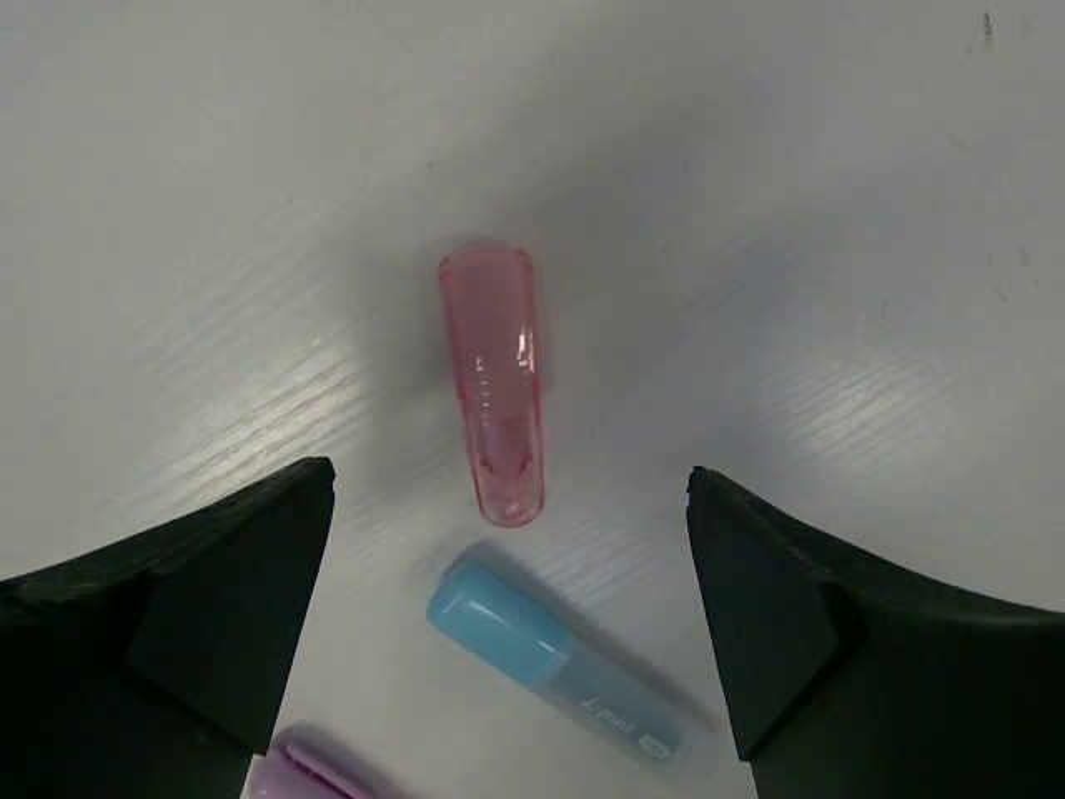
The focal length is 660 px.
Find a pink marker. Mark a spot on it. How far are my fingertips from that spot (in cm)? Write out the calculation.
Where the fingertips would meet: pixel (505, 478), depth ≈ 14.9 cm
Pink marker: pixel (486, 282), depth ≈ 18.3 cm
Forward = object depth - fingertip depth = 18.3 - 14.9 = 3.4 cm
Right of the fingertips ≈ -0.7 cm
Down from the fingertips ≈ -5.1 cm
Total distance = √(forward² + right² + down²) = √(3.4² + (-0.7)² + (-5.1)²) = 6.2 cm
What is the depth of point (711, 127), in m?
0.187
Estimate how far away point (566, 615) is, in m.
0.220
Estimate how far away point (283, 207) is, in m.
0.186
